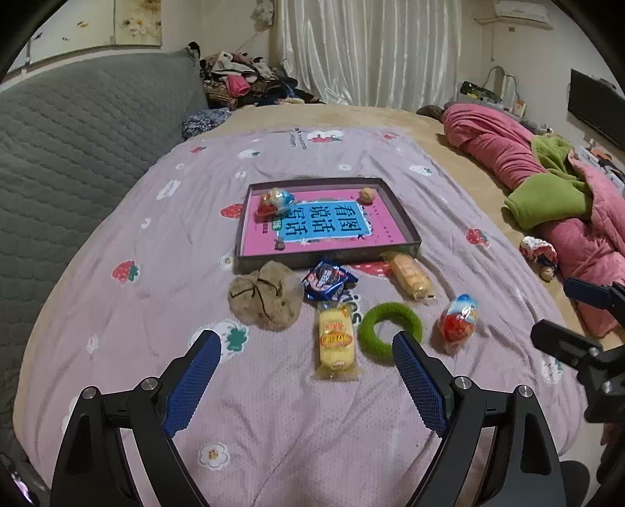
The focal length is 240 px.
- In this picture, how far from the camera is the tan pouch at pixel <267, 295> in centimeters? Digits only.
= 29
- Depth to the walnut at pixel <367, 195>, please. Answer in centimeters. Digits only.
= 48
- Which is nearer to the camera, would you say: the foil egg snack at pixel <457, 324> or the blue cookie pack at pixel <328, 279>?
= foil egg snack
